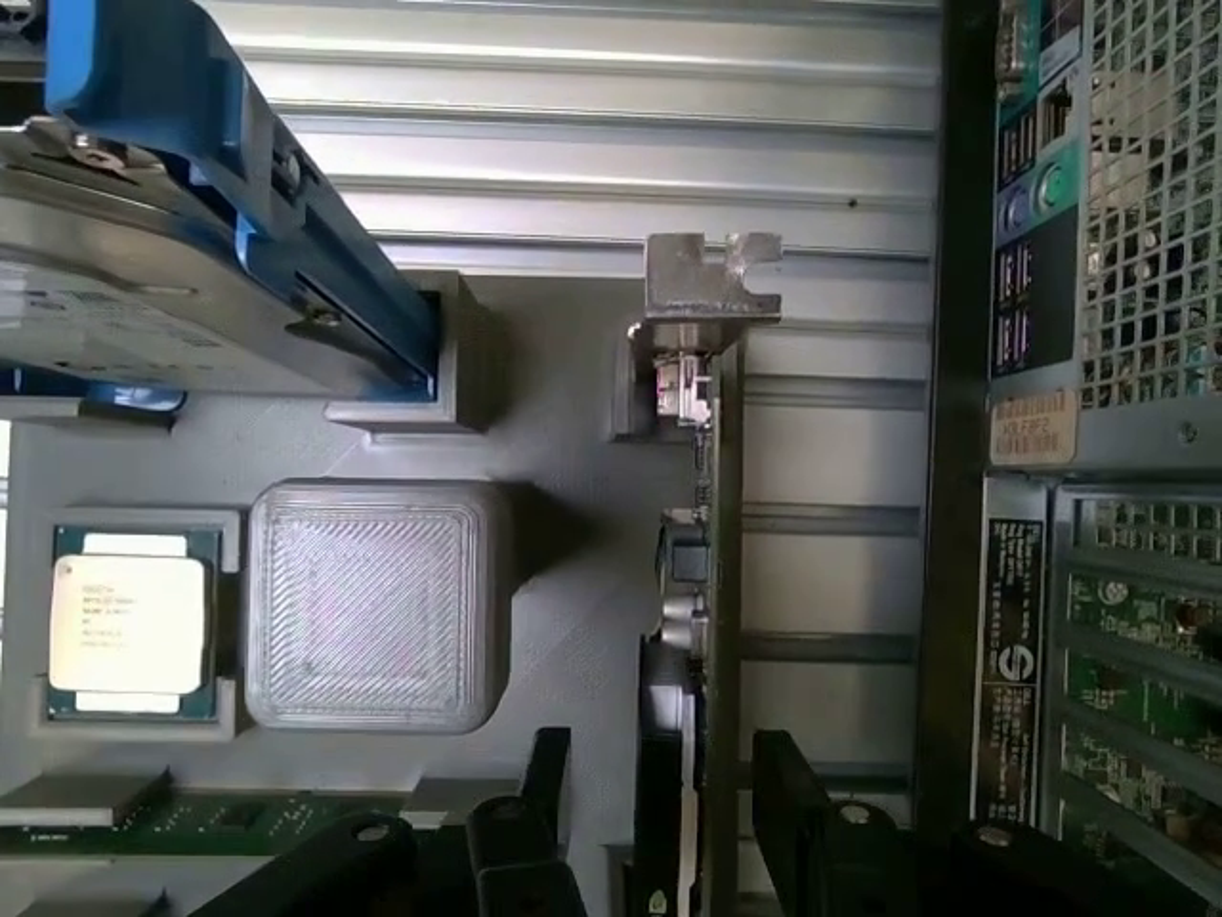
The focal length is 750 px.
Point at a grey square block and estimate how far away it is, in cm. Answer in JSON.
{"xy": [373, 602], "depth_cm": 8.1}
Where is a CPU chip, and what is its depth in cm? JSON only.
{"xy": [130, 621], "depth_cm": 20.2}
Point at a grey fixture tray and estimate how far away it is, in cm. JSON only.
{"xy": [571, 575], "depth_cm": 22.1}
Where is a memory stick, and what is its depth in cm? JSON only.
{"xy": [172, 820], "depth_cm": 20.1}
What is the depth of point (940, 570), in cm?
21.5
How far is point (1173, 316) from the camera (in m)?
0.147
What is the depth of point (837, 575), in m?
0.227
